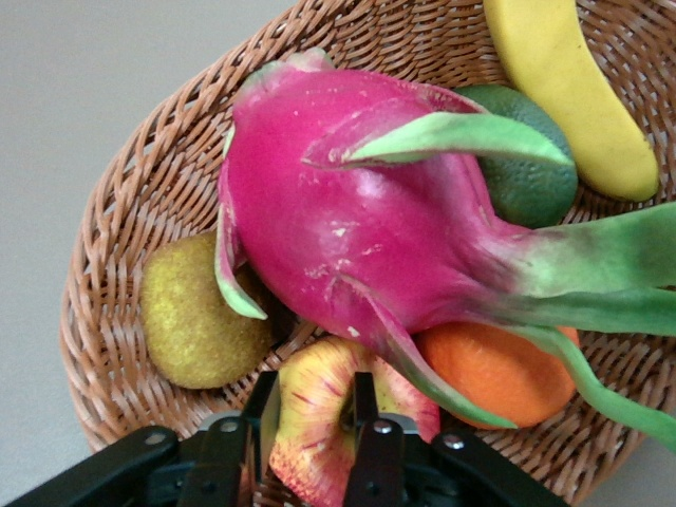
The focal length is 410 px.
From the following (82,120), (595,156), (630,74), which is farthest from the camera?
(82,120)

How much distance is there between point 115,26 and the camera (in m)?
0.252

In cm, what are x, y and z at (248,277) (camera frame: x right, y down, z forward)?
(-4.0, 0.8, 17.6)

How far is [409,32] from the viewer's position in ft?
0.726

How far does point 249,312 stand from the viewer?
0.148 meters

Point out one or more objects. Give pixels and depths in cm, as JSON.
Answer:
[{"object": "apple", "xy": [318, 406], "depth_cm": 15.0}, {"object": "dark green fruit", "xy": [528, 174], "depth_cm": 17.5}, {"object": "brownish kiwi", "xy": [195, 322], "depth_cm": 16.1}, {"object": "dragon fruit", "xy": [359, 233], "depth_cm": 13.0}]

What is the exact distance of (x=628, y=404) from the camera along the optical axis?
14.8 centimetres

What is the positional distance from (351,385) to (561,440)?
0.337ft

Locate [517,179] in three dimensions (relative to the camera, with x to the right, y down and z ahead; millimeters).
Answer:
(76, -34, 175)

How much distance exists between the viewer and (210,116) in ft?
0.610

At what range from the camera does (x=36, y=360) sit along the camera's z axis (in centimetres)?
21.9

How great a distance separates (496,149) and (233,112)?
0.104 m

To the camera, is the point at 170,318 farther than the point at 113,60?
No

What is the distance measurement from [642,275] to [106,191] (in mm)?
197

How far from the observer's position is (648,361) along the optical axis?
0.185 metres

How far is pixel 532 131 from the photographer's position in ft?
0.355

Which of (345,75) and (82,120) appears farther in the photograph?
(82,120)

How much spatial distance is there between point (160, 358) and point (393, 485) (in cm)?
11.5
